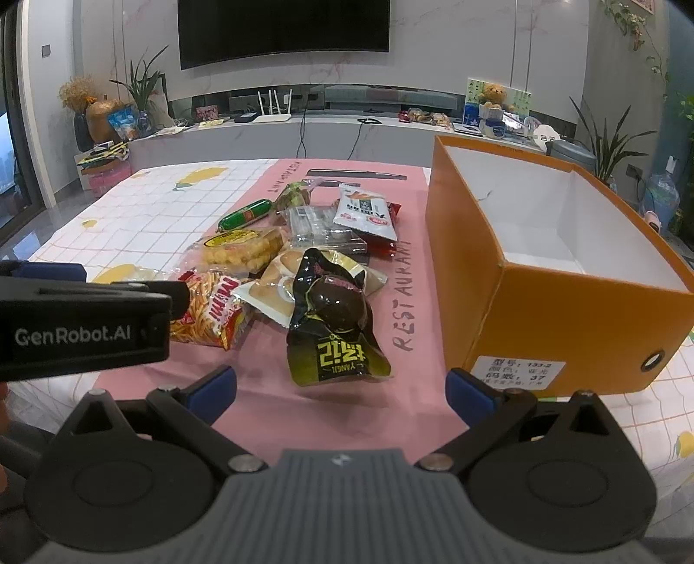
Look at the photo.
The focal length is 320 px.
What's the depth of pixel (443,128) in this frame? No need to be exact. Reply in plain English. It's roughly 1.42m from the lens.
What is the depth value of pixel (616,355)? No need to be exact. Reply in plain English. About 0.17m from the camera.
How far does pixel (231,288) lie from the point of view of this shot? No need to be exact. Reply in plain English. 0.24m from the camera.
